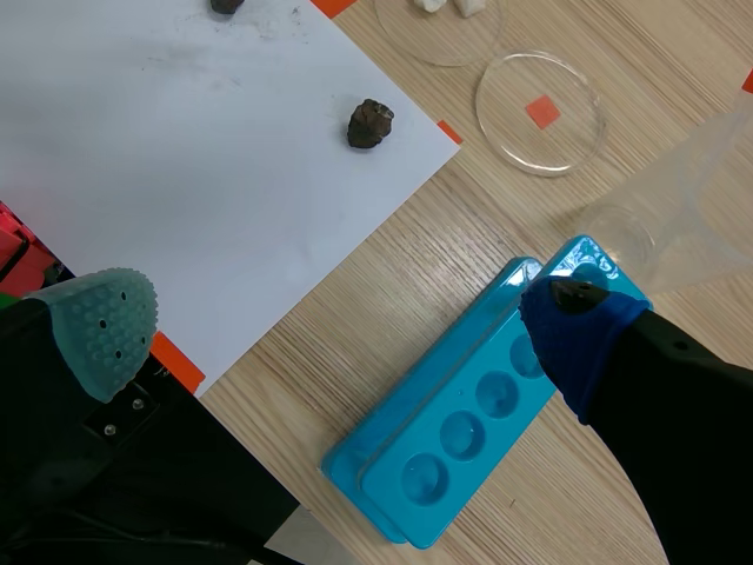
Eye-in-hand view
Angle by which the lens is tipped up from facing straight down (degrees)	16
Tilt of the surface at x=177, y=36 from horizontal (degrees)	1
